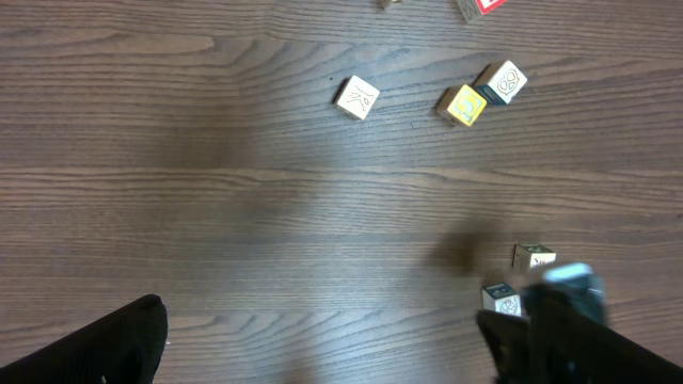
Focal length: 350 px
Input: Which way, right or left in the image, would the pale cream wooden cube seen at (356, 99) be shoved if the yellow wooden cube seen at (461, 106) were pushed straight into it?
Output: left
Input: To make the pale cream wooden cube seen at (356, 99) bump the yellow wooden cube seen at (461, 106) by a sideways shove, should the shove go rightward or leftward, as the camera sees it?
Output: rightward
